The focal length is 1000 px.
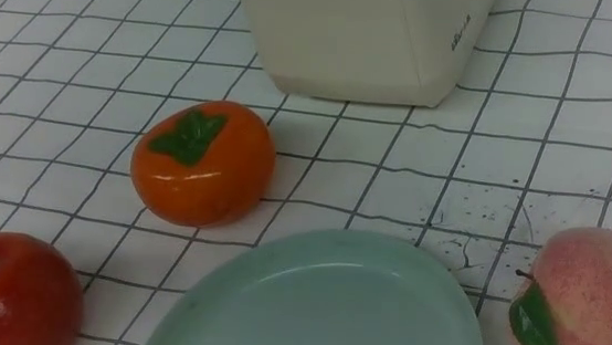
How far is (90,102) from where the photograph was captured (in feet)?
2.523

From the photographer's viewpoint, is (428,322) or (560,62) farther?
(560,62)

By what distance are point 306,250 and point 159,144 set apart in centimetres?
11.5

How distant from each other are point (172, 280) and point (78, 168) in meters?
0.150

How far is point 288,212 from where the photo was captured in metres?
0.620

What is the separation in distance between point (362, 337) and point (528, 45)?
0.251 meters

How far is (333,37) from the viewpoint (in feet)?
1.997

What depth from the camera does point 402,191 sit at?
0.606 m

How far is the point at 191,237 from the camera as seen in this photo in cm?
63.0

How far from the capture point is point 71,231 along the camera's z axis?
66.7cm

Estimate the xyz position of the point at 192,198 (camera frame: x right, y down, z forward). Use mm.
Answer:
(-66, 15, 591)

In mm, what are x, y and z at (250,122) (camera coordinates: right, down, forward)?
(-34, -31, 609)

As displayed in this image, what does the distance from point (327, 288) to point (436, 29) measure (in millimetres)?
166

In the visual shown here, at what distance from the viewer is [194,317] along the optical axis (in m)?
0.567

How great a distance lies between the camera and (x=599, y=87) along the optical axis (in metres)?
0.621

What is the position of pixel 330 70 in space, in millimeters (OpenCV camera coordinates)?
(16, -65, 630)

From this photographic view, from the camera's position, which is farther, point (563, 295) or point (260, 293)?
point (260, 293)

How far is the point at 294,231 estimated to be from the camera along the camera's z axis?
60.7 centimetres

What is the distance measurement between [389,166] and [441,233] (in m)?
0.069

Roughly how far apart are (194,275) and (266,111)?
14.7cm

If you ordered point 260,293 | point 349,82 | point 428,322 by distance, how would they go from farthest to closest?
1. point 349,82
2. point 260,293
3. point 428,322

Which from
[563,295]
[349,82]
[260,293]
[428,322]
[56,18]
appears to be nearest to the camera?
[563,295]

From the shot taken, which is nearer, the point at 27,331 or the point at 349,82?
the point at 27,331
